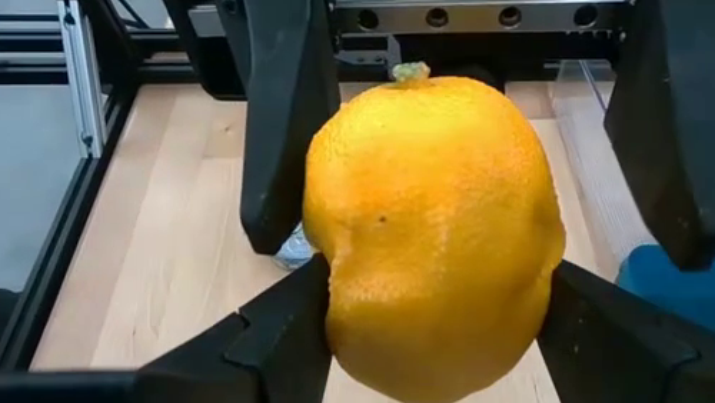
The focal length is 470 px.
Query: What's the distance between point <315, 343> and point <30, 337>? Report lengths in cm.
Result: 41.7
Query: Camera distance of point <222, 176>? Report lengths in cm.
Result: 47.4
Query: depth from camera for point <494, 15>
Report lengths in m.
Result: 0.123
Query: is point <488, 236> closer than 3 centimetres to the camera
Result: no
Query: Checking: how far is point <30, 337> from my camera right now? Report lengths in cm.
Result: 40.0
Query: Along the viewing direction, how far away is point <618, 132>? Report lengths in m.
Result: 0.109
